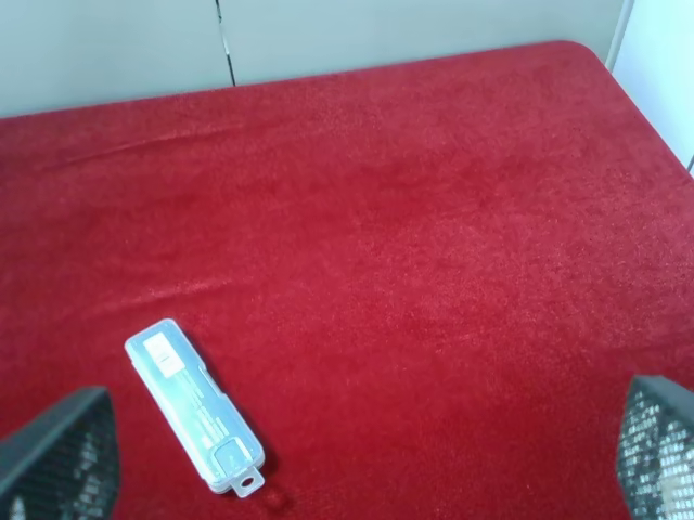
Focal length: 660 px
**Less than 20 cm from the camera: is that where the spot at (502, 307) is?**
no

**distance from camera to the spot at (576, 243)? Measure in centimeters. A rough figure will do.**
51 cm

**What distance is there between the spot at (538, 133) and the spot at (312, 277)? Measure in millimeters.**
254 mm

